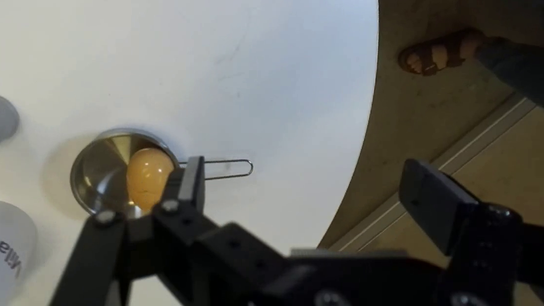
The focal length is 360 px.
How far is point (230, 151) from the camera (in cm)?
35.5
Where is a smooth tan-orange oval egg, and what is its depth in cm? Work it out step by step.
Location: (146, 176)
Edge pixels: (133, 203), (158, 149)
Size in pixels = sqrt((158 - 133)**2 + (203 - 149)**2) = 60 px
Physical size ~ 5.4 cm
Depth = focal length * physical size / size in pixels = 360 * 5.4 / 60 = 32.4 cm
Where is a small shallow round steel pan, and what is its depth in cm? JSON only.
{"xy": [103, 173], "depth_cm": 33.8}
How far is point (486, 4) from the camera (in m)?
1.12
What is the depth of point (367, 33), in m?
0.33
